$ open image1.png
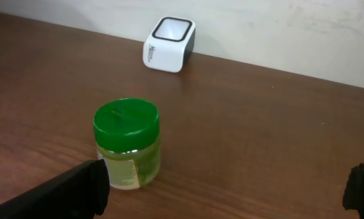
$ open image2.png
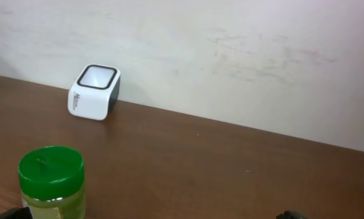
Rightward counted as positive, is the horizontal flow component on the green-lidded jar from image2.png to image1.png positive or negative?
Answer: positive
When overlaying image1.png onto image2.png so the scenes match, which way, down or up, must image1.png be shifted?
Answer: down
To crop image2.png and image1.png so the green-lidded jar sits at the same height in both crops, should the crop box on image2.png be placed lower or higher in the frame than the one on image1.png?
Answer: lower
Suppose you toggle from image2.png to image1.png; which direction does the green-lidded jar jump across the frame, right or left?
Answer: right
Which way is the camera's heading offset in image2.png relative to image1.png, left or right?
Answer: right
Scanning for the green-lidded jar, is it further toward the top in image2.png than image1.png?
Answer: no
